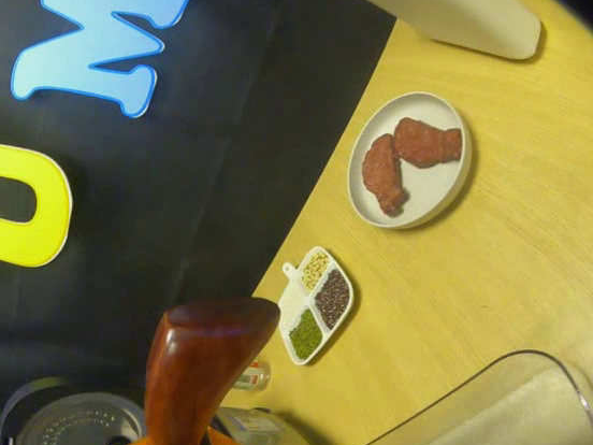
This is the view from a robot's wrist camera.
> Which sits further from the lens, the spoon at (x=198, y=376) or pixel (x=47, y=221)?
Pixel (x=47, y=221)
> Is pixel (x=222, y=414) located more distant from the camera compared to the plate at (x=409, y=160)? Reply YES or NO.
NO
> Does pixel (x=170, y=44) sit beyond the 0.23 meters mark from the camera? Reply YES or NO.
YES
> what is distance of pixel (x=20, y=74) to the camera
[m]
About 0.470 meters
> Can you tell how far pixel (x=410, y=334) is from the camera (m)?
About 0.358 meters
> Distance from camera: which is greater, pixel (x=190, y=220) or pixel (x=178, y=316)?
Pixel (x=190, y=220)
